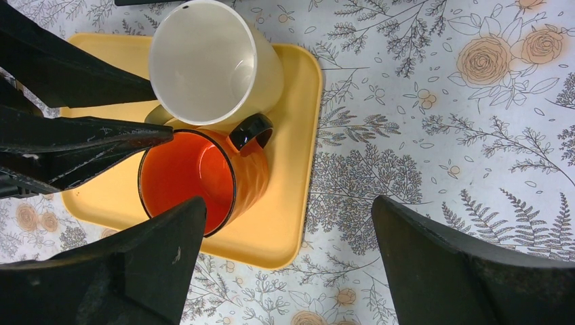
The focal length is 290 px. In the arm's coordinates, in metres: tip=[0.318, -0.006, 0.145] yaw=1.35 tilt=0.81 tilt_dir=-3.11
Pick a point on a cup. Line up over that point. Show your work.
Cup: pixel (208, 165)
Spot straight below the gripper: (328, 170)
Offset right in the picture ~ -0.115 m
Offset up in the picture ~ 0.006 m
Picture right, in the arm's axes = (cos(yaw), sin(yaw)) = (cos(1.35), sin(1.35)) = (0.219, 0.976)
Picture up, in the arm's axes = (-sin(yaw), cos(yaw)) = (-0.976, 0.219)
Move = offset right * picture right + offset up * picture up = -0.115 * (0.219, 0.976) + 0.006 * (-0.976, 0.219) = (-0.031, -0.111) m
Target = tip + move = (0.318, -0.006) + (-0.031, -0.111) = (0.287, -0.117) m
Distance to move = sqrt((-0.031)**2 + (-0.111)**2) = 0.115 m
Lined up already (within 0.02 m)? 0.115 >= 0.02, so no
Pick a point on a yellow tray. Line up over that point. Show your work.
Yellow tray: pixel (258, 242)
Spot straight below the gripper: (328, 170)
Offset right in the picture ~ -0.074 m
Offset up in the picture ~ -0.078 m
Picture right, in the arm's axes = (cos(yaw), sin(yaw)) = (cos(1.35), sin(1.35)) = (0.219, 0.976)
Picture up, in the arm's axes = (-sin(yaw), cos(yaw)) = (-0.976, 0.219)
Move = offset right * picture right + offset up * picture up = -0.074 * (0.219, 0.976) + (-0.078) * (-0.976, 0.219) = (0.060, -0.089) m
Target = tip + move = (0.318, -0.006) + (0.060, -0.089) = (0.378, -0.095) m
Distance to move = sqrt(0.060**2 + (-0.089)**2) = 0.107 m
Lined up already (within 0.02 m)? 0.107 >= 0.02, so no
